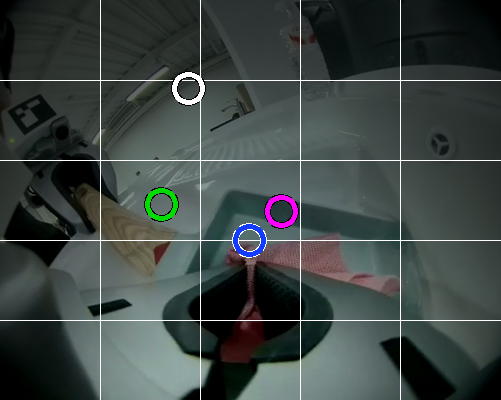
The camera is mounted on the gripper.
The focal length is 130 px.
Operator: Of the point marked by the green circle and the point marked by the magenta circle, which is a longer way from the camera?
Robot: The point marked by the green circle.
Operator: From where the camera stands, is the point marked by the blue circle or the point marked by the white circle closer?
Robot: The point marked by the blue circle.
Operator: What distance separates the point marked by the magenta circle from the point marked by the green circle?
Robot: 15.6 centimetres.
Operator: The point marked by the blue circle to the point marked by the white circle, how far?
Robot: 438.6 centimetres.
